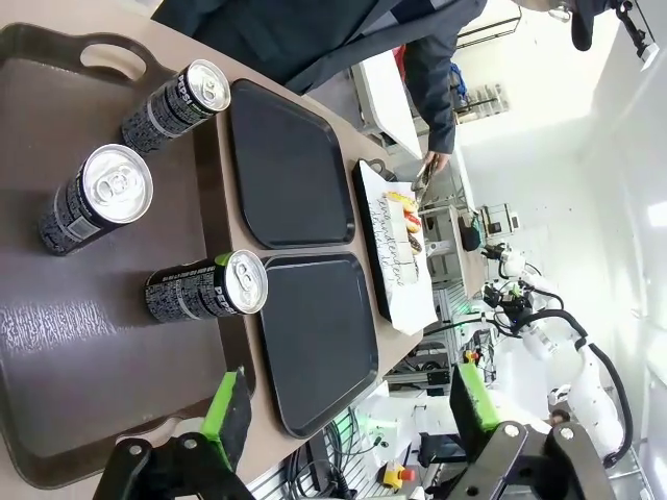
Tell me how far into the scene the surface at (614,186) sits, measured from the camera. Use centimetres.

280.4 cm

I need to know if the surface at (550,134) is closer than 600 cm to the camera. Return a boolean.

true

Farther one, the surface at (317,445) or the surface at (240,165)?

the surface at (317,445)

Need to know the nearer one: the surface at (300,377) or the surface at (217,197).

the surface at (217,197)

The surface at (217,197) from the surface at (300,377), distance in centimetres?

27.9 cm

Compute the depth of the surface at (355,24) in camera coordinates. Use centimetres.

56.4 cm

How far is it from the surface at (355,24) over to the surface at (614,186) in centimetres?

343.4 cm

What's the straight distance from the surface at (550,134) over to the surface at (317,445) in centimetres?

354.1 cm

